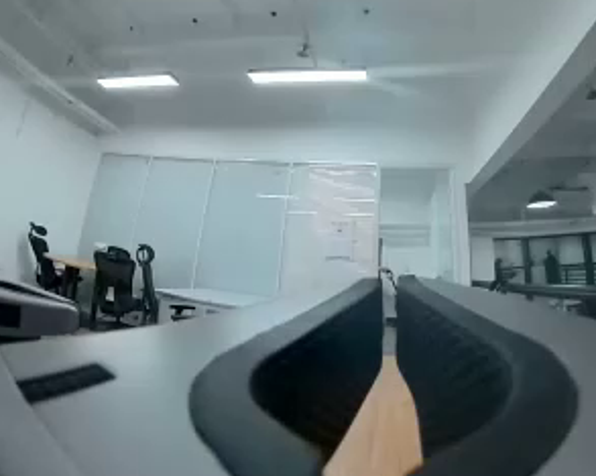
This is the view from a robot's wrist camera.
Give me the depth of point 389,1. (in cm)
Point 389,1 sits about 241.6 cm away.

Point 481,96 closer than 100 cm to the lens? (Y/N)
N

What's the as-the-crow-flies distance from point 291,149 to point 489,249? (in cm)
It comes to 468.6 cm.

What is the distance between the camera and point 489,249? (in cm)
Maybe 582.0 cm.

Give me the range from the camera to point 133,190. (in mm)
About 4717 mm.

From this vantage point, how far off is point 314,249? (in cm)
Close to 379.3 cm.

